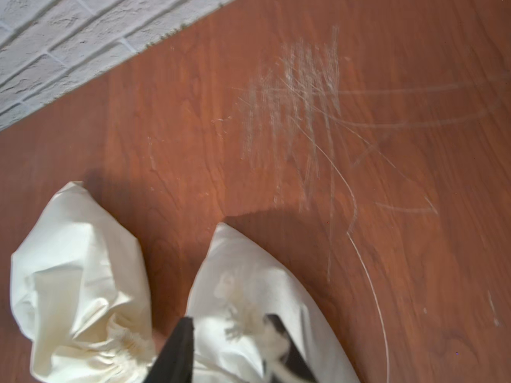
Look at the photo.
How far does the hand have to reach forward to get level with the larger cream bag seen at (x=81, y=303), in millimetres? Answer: 108 mm.
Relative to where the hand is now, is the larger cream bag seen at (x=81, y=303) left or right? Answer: Left.
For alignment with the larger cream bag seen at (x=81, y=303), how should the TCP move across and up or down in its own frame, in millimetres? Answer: 143 mm left and 114 mm down.
